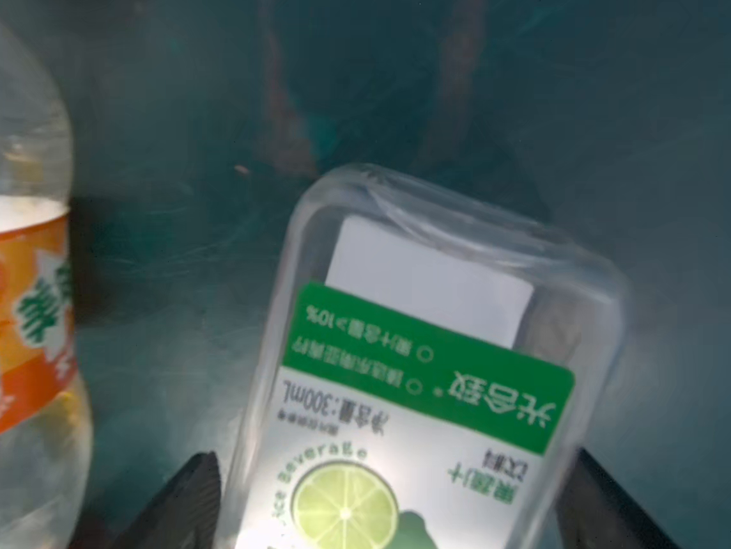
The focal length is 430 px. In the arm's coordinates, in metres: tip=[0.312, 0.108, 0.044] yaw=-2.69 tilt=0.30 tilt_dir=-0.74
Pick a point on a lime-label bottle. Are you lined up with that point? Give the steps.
Lime-label bottle: at (420, 405)
Going straight down, the gripper lands at: (367, 476)
Error right in the picture ~ 0.011 m
Error up in the picture ~ 0.027 m
Picture right, in the arm's axes = (cos(yaw), sin(yaw)) = (cos(-2.69), sin(-2.69)) = (-0.900, -0.436)
Picture up, in the arm's axes = (-sin(yaw), cos(yaw)) = (0.436, -0.900)
Move = error right * picture right + error up * picture up = 0.011 * (-0.900, -0.436) + 0.027 * (0.436, -0.900) = (0.002, -0.029) m
Target = tip + move = (0.312, 0.108) + (0.002, -0.029) = (0.314, 0.079) m
Length of the move = sqrt(0.002**2 + (-0.029)**2) = 0.029 m
Lined up (within 0.02 m)? 0.029 >= 0.02, so no
